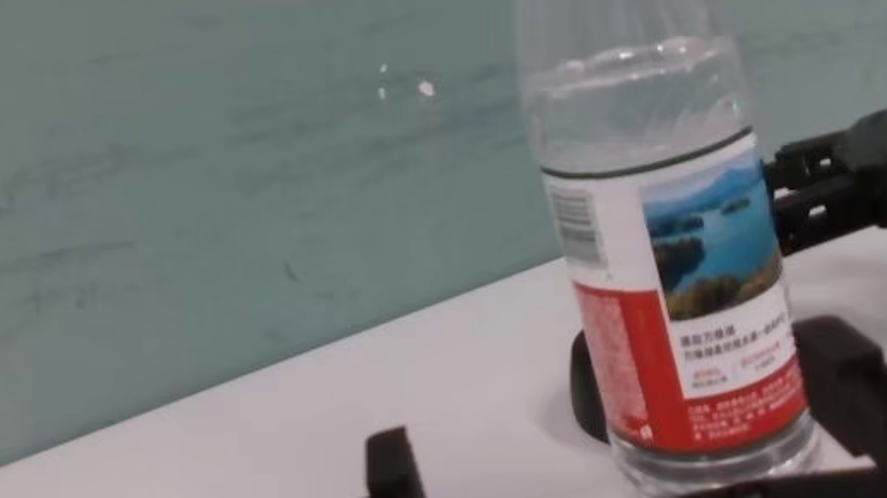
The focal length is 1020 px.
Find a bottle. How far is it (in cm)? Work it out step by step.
Pixel: (629, 67)
Opposite edges: (541, 164), (748, 121)
Size in pixels = sqrt((748 - 541)^2 + (164 - 121)^2) = 211 px
Physical size ≈ 5.9 cm
Depth = focal length * physical size / size in pixels = 1020 * 5.9 / 211 = 28.5 cm
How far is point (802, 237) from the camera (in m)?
0.369
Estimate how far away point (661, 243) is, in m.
0.289
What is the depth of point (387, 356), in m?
0.546
